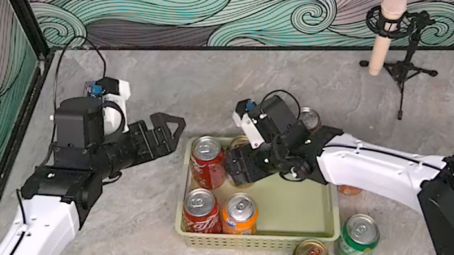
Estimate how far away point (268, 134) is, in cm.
75.3
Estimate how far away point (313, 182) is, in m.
0.69
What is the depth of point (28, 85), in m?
1.21
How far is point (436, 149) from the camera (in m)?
1.04
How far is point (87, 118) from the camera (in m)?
0.63
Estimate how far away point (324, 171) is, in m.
0.67
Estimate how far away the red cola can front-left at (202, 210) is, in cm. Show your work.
Opposite edges: (202, 187), (202, 234)
Physical span ≈ 8.2 cm
Apparent span = 234 − 187 = 47 px
Focal length ≈ 470 px
Depth = focal length × physical span / apparent span = 470 × 8.2 / 47 = 82.0 cm
